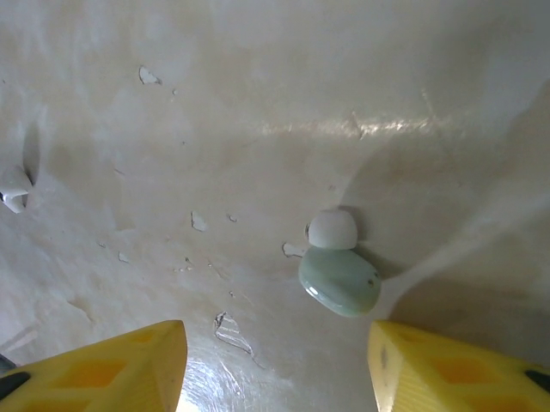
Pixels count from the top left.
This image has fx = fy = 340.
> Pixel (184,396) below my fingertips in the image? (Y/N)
Y
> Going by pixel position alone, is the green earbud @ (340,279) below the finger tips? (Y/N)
N
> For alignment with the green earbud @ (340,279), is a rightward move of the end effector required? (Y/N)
Y
